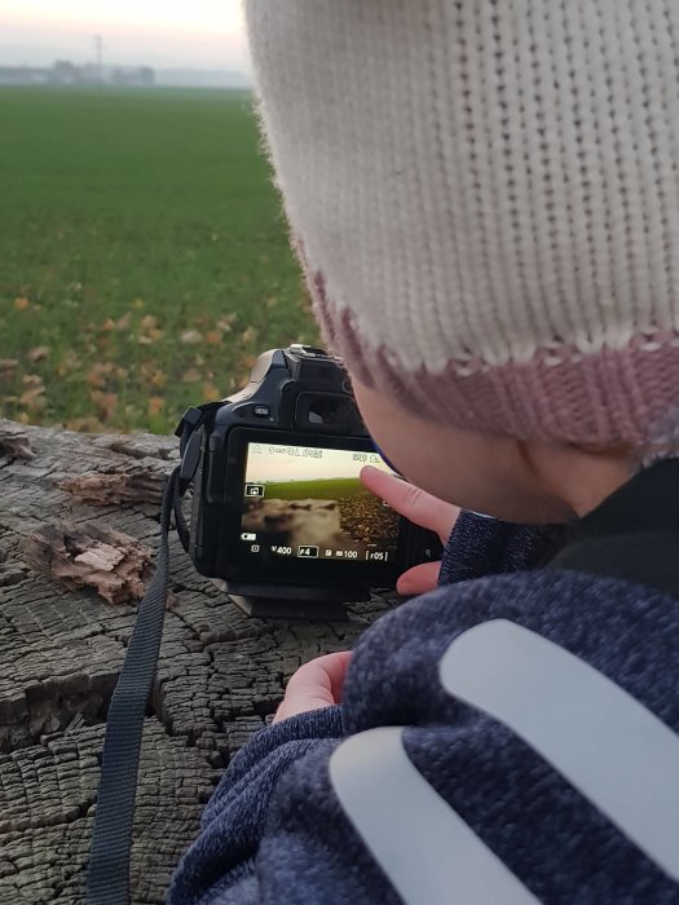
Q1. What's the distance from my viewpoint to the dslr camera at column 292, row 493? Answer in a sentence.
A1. From the lens, the dslr camera at column 292, row 493 is about 0.644m away.

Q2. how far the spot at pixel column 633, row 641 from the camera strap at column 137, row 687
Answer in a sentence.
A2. The camera strap at column 137, row 687 lies at a distance from the spot at pixel column 633, row 641 of about 0.221m.

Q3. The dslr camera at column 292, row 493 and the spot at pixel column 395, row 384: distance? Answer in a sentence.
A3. The distance of the dslr camera at column 292, row 493 from the spot at pixel column 395, row 384 is about 0.194m.

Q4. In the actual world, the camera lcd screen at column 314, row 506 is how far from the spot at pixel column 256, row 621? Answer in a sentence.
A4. Measured point to point, the camera lcd screen at column 314, row 506 and the spot at pixel column 256, row 621 are 0.050m apart.

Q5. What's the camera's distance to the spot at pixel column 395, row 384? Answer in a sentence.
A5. Seen from the camera, the spot at pixel column 395, row 384 lies at a depth of 0.455m.

